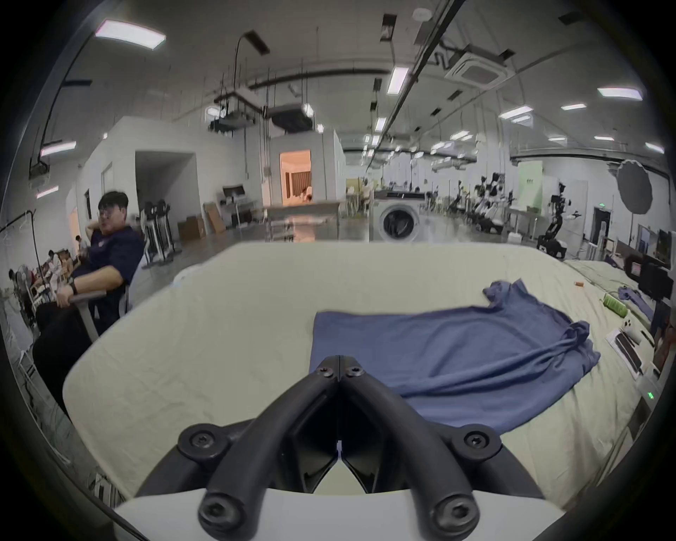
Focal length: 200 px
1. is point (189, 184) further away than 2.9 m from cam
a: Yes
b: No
a
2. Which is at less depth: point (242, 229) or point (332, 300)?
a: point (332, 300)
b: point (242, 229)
a
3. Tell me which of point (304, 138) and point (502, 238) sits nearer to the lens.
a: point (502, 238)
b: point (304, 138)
a
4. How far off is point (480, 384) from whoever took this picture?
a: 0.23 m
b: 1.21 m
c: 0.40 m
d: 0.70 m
a
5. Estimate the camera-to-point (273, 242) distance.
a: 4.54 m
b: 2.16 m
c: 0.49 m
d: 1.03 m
d
